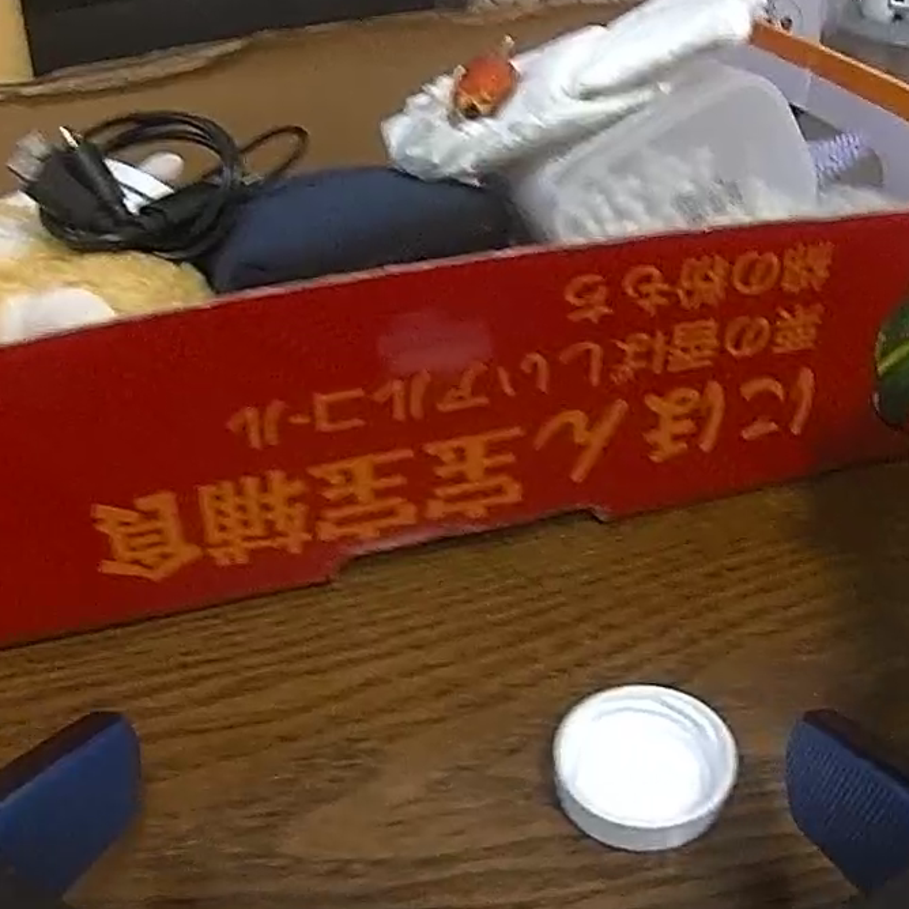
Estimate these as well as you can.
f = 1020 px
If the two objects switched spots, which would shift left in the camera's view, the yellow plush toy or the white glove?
The white glove

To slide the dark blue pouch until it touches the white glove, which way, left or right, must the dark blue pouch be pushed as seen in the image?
Right

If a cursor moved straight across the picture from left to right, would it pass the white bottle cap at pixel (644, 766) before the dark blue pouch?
No

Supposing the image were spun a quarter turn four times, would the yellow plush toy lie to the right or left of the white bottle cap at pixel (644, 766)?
Left

